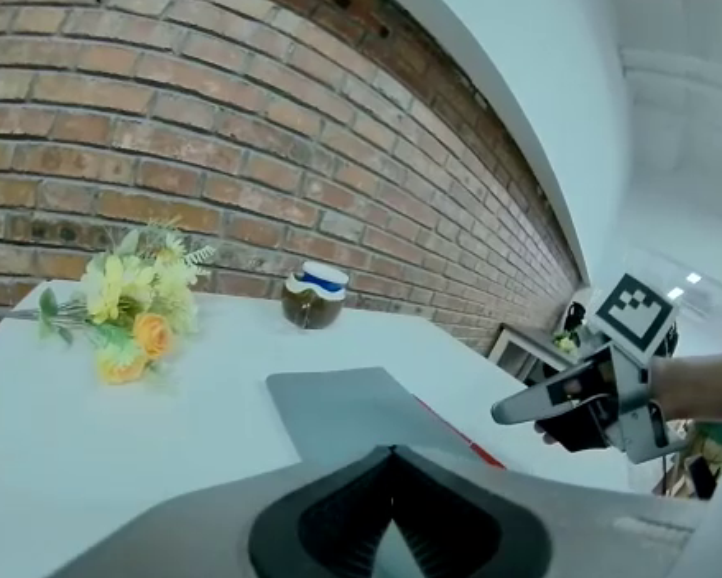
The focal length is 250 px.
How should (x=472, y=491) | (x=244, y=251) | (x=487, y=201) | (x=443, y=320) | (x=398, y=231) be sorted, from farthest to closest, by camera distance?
(x=443, y=320) > (x=487, y=201) > (x=398, y=231) > (x=244, y=251) > (x=472, y=491)

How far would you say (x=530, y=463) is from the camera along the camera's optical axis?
8.37 inches

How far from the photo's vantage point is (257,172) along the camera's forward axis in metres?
0.459

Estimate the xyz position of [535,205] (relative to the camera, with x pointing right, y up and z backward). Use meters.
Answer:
(0.843, 0.444, -1.042)

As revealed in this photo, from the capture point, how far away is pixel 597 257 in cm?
182.3

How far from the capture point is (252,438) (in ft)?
0.541

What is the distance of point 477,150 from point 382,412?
84.6 centimetres

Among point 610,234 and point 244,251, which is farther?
point 610,234

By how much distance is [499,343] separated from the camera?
1.323 m

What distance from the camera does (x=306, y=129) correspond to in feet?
1.554

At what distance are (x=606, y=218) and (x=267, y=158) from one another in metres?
2.522

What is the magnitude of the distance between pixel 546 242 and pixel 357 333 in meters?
1.456

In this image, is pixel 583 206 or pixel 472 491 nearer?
pixel 472 491

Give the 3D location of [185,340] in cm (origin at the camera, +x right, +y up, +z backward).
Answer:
(-19.5, -5.0, -24.6)

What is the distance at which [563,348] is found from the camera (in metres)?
1.256

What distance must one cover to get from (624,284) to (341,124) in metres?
0.564

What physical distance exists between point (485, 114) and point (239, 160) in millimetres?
747

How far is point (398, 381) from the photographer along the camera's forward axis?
0.322 metres

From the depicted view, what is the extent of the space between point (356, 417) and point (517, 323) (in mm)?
1668

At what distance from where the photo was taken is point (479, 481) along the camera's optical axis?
0.062 meters

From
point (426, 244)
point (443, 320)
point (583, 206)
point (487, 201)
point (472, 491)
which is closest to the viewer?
point (472, 491)

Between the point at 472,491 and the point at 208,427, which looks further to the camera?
the point at 208,427

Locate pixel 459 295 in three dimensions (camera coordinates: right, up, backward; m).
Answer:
(0.401, -0.021, -0.965)
